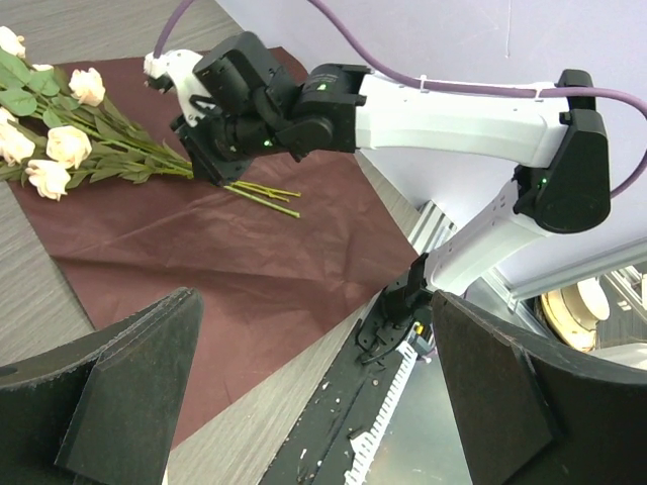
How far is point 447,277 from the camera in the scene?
1.778 ft

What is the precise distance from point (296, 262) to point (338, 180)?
0.687ft

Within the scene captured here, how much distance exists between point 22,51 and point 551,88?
0.602 metres

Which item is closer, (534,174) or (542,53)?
(534,174)

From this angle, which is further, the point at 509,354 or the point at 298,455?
the point at 298,455

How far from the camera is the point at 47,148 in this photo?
46.4cm

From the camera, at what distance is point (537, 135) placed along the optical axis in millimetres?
337

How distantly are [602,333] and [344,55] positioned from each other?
0.964 m

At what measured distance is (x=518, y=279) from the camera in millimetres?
896

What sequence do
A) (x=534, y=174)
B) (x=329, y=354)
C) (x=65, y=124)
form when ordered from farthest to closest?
1. (x=329, y=354)
2. (x=65, y=124)
3. (x=534, y=174)

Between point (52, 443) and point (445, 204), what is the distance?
0.891 m

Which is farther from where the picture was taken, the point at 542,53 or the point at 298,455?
the point at 542,53

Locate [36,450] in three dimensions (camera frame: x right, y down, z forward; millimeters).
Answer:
(-47, 33, 64)

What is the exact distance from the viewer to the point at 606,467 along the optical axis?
63 millimetres

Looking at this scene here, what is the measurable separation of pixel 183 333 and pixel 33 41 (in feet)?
2.104

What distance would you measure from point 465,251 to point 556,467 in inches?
17.63

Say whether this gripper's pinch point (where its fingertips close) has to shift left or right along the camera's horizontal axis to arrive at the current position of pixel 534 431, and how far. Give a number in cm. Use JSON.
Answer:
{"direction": "right", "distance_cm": 4.5}

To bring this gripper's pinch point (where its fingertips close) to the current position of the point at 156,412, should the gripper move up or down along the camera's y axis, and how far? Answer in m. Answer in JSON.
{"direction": "down", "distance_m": 0.027}

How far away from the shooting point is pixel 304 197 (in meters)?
0.703

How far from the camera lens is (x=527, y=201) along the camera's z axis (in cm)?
39.5

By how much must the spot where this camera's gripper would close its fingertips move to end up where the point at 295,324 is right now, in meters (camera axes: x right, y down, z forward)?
(-0.040, 0.101, 0.441)

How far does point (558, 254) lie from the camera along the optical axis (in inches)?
31.90

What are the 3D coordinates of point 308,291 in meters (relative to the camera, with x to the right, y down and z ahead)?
(-0.025, 0.074, 0.627)

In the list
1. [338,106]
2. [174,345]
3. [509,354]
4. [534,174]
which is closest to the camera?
[509,354]

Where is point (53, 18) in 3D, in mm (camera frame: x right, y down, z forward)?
(-403, -336, 583)

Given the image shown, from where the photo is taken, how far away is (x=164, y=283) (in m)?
0.513

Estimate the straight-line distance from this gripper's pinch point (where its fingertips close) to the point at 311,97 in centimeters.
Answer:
26.9
